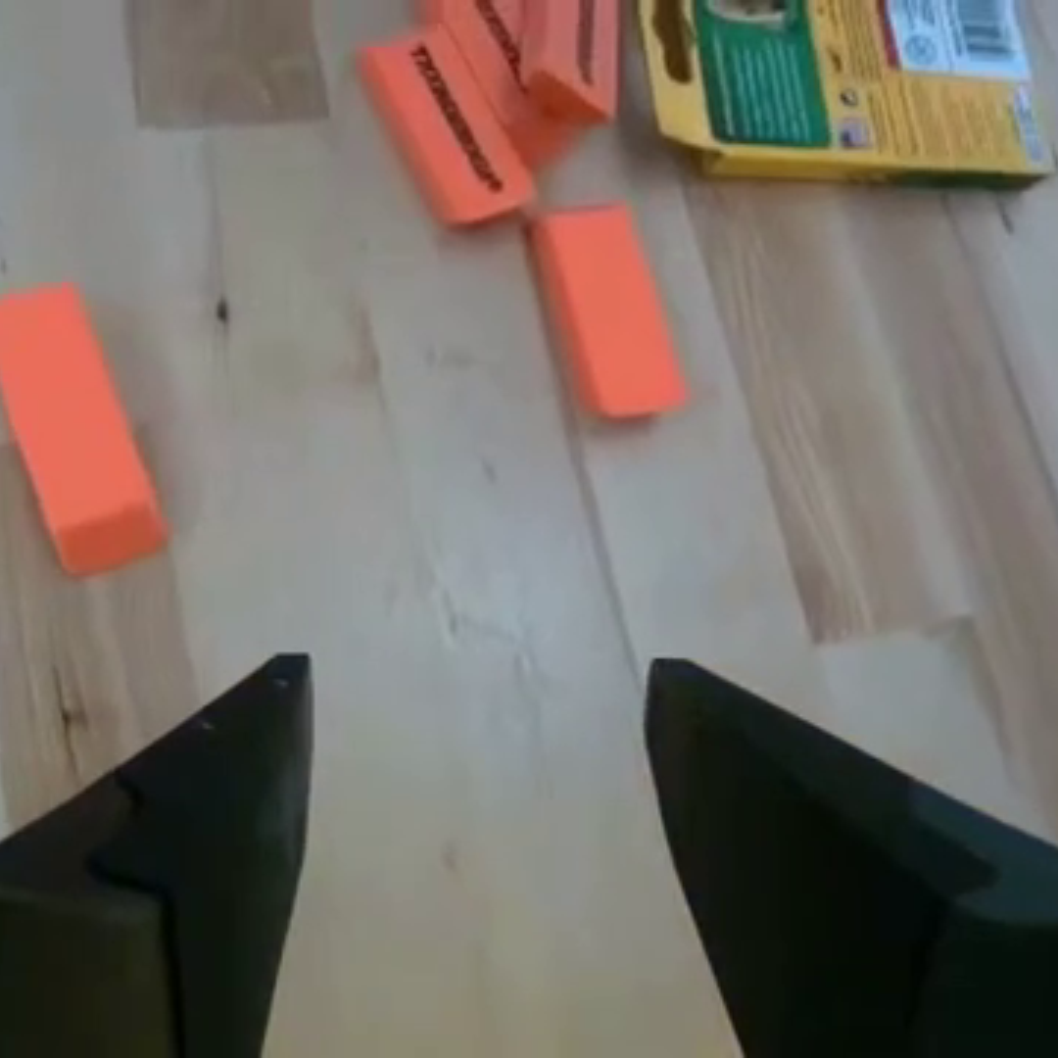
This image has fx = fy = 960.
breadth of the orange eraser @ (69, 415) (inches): 0.8
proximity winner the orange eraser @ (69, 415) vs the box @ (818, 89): orange eraser
